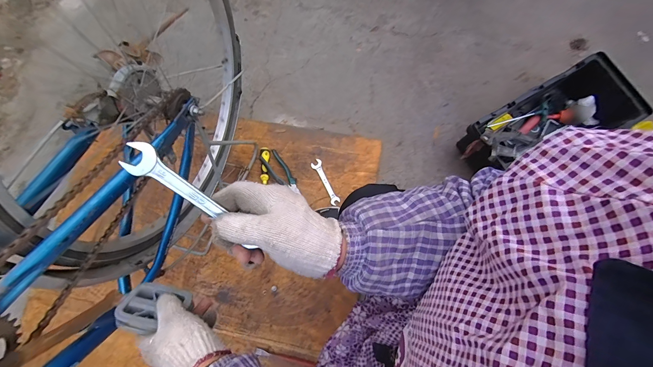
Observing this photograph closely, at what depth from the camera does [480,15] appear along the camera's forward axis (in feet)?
3.254

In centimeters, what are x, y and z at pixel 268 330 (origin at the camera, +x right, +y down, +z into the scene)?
(-16.9, 42.7, 80.7)

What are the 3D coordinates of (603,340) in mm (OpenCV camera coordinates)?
(133, 76, 134)

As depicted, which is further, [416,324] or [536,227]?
[416,324]

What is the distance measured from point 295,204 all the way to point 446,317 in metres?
0.165

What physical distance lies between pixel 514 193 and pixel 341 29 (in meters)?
1.012

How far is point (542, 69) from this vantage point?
967 millimetres

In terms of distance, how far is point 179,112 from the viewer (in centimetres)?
49.5

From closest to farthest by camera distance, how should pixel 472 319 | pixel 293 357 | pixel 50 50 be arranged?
pixel 472 319
pixel 293 357
pixel 50 50

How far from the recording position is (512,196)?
203 mm

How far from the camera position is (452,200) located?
317 mm

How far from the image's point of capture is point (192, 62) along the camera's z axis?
1.034 m

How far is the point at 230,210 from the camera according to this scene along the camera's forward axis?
0.935ft

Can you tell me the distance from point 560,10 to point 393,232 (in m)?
1.284

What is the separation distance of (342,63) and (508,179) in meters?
0.893

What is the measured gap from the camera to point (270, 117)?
980 millimetres

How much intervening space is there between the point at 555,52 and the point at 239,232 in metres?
1.249

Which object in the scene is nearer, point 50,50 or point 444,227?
point 444,227

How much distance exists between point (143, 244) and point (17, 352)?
249 millimetres

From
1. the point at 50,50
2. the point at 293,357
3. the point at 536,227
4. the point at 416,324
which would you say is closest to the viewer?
the point at 536,227

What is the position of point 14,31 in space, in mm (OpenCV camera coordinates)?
(-1155, -565, 1033)

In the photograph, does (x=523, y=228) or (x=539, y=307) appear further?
(x=523, y=228)

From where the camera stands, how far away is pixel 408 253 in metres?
0.292
